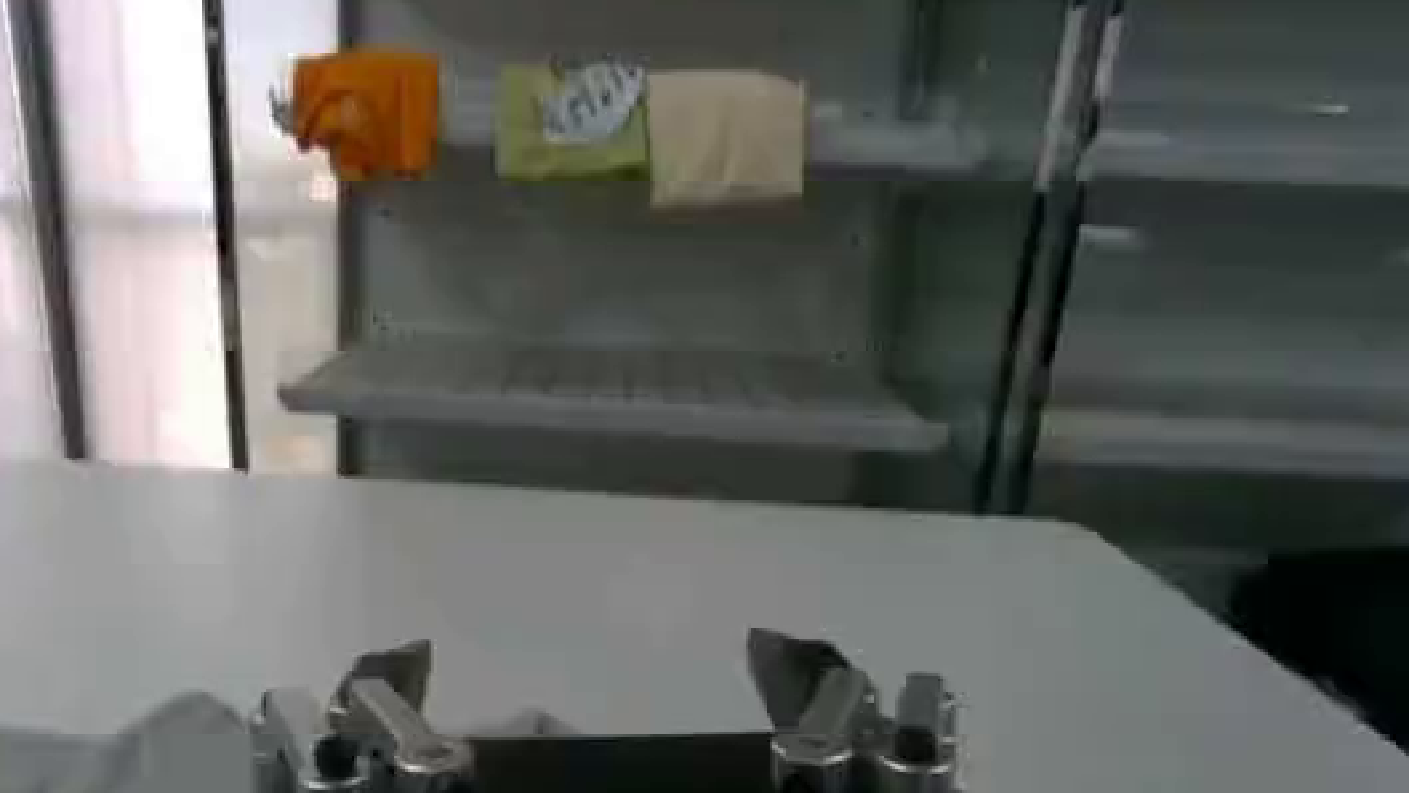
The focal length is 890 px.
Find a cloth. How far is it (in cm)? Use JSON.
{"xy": [728, 115], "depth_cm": 108.0}
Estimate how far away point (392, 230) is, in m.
1.51
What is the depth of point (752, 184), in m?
1.09
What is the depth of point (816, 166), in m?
1.10
